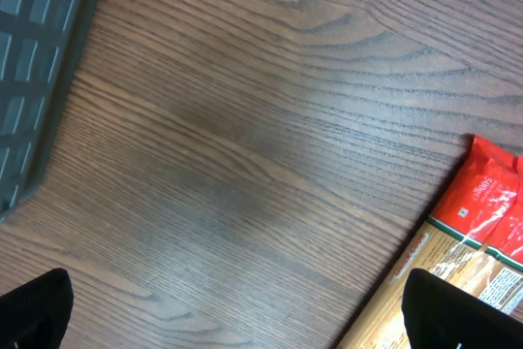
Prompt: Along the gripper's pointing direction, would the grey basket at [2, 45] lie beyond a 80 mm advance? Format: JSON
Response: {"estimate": true}

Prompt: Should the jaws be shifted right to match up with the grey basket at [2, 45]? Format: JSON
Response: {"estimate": false}

